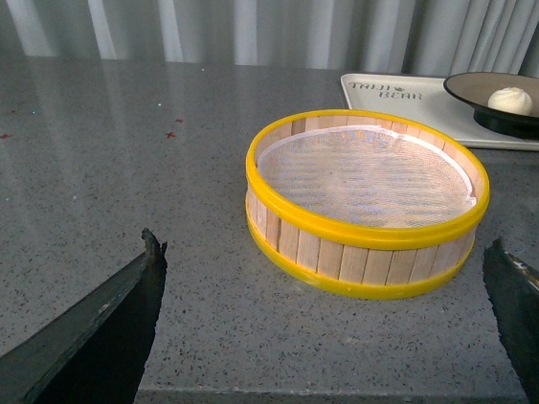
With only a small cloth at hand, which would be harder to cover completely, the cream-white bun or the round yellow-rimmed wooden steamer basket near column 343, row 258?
The round yellow-rimmed wooden steamer basket
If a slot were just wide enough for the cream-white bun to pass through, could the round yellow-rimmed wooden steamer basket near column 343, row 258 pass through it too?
No
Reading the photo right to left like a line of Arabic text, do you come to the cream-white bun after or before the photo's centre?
Before
